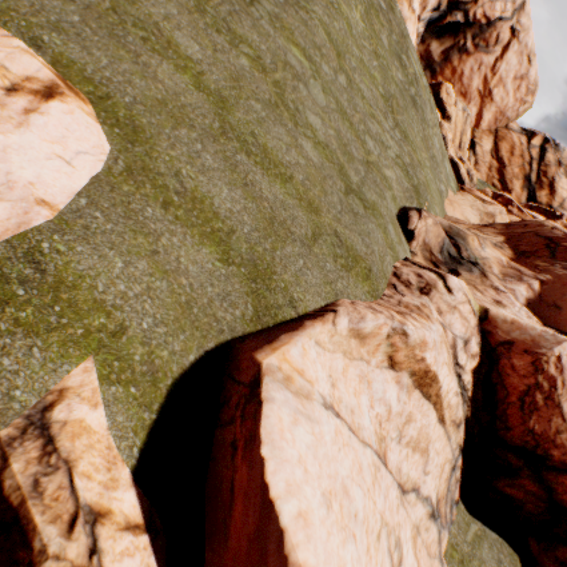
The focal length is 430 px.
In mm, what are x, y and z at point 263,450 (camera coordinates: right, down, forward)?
(-205, 1925, 4961)

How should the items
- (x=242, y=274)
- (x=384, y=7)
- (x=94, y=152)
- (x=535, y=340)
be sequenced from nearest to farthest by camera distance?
(x=94, y=152)
(x=242, y=274)
(x=535, y=340)
(x=384, y=7)

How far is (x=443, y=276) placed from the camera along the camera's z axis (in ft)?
41.6

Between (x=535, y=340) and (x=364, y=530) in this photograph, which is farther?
(x=535, y=340)

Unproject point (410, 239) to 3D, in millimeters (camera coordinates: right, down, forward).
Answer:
(4683, -1611, 15173)

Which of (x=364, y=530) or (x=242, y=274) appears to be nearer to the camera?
(x=364, y=530)

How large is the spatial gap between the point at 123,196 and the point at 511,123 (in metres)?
64.1

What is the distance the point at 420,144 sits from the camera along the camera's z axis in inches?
875

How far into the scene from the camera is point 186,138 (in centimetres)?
865

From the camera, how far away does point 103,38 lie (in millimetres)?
8616

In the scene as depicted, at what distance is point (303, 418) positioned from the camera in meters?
5.93

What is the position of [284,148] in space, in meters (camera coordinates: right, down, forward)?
(0.09, -3.42, 11.01)

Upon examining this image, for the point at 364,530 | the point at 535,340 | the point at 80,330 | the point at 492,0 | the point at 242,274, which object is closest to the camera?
the point at 80,330

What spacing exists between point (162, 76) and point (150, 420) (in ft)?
22.8

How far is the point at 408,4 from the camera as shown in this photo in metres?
36.5

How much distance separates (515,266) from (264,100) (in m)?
12.0

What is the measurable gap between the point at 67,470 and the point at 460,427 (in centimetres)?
988

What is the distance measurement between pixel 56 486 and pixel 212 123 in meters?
7.52

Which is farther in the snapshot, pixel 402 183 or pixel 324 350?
pixel 402 183

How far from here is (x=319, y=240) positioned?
1007 cm

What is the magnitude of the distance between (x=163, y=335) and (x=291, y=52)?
11.5 m

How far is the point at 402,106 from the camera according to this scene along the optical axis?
70.6 ft

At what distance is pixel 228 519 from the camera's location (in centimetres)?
528
